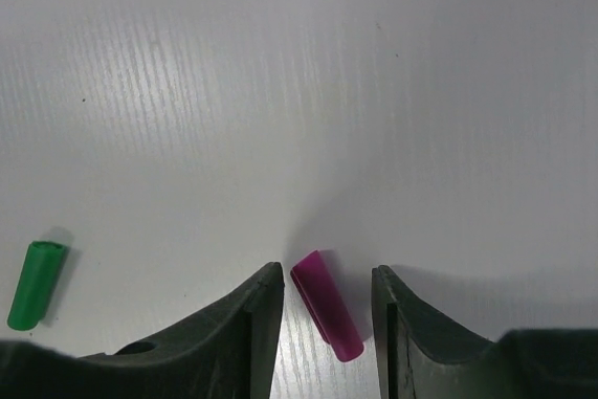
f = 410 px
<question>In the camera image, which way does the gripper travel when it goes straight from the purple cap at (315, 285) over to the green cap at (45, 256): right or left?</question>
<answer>left</answer>
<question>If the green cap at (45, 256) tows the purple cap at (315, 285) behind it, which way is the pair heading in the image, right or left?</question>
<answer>left</answer>
